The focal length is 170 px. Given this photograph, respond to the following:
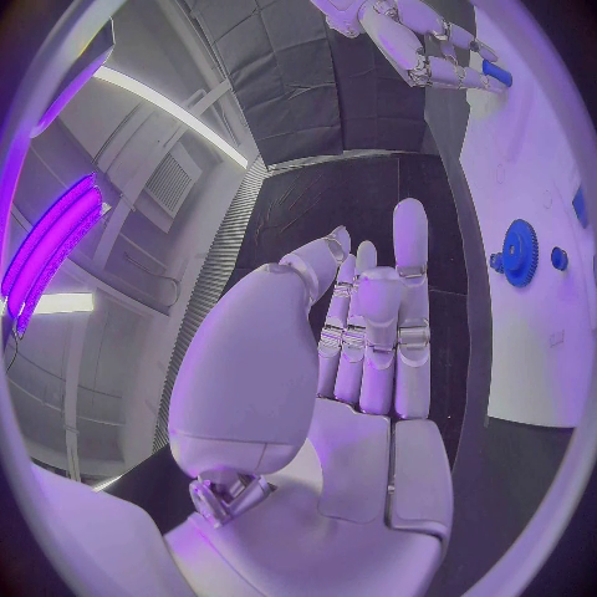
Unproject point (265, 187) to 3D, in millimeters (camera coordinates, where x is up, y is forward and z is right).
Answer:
(783, 1318, -313)

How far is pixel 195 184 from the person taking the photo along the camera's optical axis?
1.546m

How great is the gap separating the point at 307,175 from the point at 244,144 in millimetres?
1713

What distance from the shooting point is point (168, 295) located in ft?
4.601

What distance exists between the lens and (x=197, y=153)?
1545mm

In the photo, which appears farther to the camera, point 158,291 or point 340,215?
point 158,291

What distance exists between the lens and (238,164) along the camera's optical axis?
5.836ft

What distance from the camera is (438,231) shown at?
66.2 centimetres

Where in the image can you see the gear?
(516,253)

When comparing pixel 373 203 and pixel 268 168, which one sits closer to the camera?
pixel 373 203

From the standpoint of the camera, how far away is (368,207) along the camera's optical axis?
2.798 ft

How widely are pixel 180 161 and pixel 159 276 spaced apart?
1.081 m

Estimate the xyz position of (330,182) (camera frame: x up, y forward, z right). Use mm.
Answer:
(639, 1028, 192)

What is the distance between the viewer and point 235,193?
1647 millimetres

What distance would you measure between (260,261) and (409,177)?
3.378 ft

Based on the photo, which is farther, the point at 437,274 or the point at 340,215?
the point at 340,215

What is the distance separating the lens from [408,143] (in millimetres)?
826

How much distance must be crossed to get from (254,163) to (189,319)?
4.739 ft
